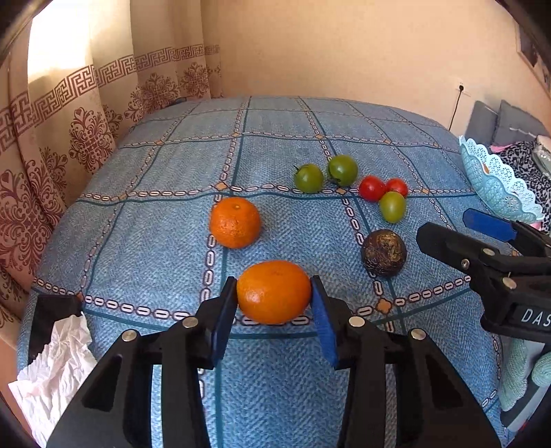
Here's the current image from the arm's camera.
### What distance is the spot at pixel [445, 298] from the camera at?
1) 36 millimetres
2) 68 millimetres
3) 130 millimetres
3

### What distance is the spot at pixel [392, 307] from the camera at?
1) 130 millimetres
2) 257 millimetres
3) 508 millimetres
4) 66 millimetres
1

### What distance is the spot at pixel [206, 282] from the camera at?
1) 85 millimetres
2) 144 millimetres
2

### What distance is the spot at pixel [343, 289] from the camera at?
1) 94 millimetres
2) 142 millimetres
2

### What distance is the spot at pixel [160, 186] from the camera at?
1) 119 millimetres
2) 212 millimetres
2

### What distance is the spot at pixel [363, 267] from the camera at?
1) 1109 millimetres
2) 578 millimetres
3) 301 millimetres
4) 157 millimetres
4

